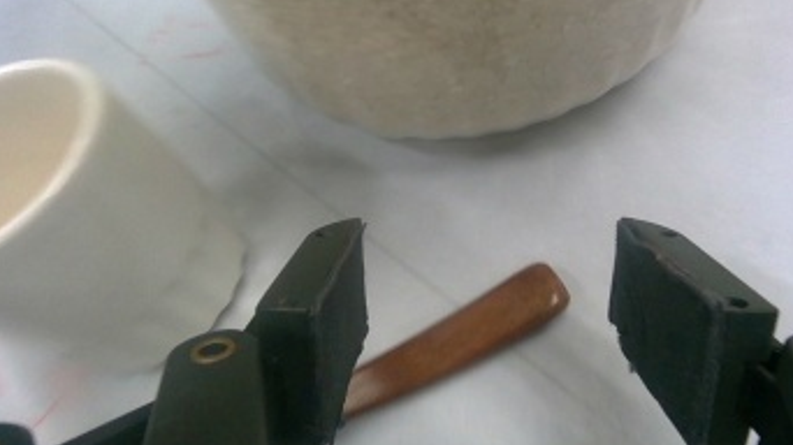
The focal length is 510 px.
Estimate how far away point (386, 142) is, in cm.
18.0
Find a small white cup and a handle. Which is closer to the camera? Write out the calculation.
Small white cup: pixel (98, 246), depth ≈ 11.0 cm
Handle: pixel (525, 302), depth ≈ 13.4 cm
Compare the depths: 11.0 < 13.4
Answer: small white cup
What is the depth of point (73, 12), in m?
0.27
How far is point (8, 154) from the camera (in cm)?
13.7
